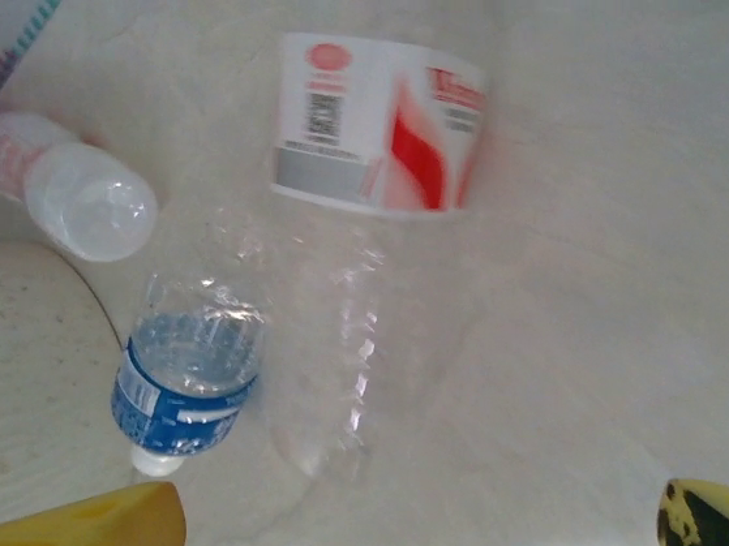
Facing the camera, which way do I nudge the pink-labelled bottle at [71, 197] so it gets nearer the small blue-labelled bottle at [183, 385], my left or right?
left
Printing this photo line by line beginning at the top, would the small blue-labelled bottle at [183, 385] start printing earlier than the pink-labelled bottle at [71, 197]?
no
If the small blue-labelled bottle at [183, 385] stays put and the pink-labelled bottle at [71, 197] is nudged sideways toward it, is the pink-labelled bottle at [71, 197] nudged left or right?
right
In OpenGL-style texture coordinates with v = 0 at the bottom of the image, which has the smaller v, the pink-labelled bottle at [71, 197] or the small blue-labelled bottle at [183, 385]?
the small blue-labelled bottle
